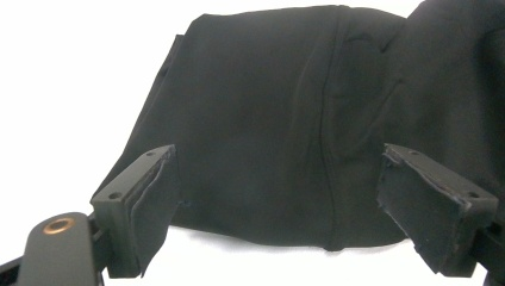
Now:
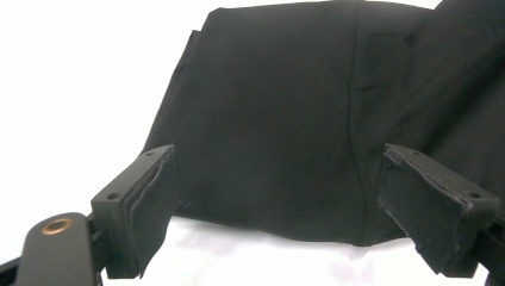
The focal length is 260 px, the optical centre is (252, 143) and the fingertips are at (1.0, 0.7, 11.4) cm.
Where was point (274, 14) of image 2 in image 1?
[258, 19]
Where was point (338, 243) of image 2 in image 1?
[312, 248]
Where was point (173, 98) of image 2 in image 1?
[157, 104]
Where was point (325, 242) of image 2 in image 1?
[301, 247]
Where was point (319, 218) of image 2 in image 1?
[299, 222]
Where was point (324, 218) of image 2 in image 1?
[303, 222]
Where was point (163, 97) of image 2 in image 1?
[148, 103]
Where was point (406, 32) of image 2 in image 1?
[382, 38]
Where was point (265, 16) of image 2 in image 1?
[249, 21]
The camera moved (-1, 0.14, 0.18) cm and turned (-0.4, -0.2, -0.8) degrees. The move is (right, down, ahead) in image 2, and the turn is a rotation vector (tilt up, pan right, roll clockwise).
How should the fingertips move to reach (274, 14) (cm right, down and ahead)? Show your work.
Match in image 1: (258, 19)
Lens distortion: small
Corrected for the turn = (258, 19) rotated by (0.4, 0.2, 0.8) degrees = (261, 17)
Shift in x = 261 - 274 = -13 px
Pixels from centre = 261 - 252 = 9 px
Depth = (focal length × move right - pixels from centre × move ahead) / shift = (260 × (-1) - 9 × 0.18) / (-13) = (-260 - 1.62) / (-13) = -261.62 / (-13) = 20.1 cm
Right of the camera = (x - centre x) × depth / focal length = (274 - 252) × 20.1 / 260 = 1.7 cm
Down from the camera = (y - centre y) × depth / focal length = (14 - 143) × 20.1 / 260 = -10.0 cm
Offset = (right, down, depth) - fingertips = (1.7, -10.0, 20.1) - (1.0, 0.7, 11.4) = (0.7, -10.7, 8.7) cm
Is that point where the fingertips would close? no
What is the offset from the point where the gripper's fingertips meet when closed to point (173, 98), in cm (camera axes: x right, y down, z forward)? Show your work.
Match in image 1: (157, 104)
Lens distortion: small
Corrected for the turn = (157, 104) rotated by (0.4, 0.2, 0.8) degrees = (158, 101)
Shift in x = 158 - 173 = -15 px
Pixels from centre = 158 - 252 = -94 px
Depth = (focal length × move right - pixels from centre × move ahead) / shift = (260 × (-1) - (-94) × 0.18) / (-15) = (-260 - (-16.92)) / (-15) = -243.08 / (-15) = 16.2 cm
Right of the camera = (x - centre x) × depth / focal length = (173 - 252) × 16.2 / 260 = -4.9 cm
Down from the camera = (y - centre y) × depth / focal length = (98 - 143) × 16.2 / 260 = -2.8 cm
Offset = (right, down, depth) - fingertips = (-4.9, -2.8, 16.2) - (1.0, 0.7, 11.4) = (-5.9, -3.5, 4.8) cm
Is that point where the fingertips would close? no
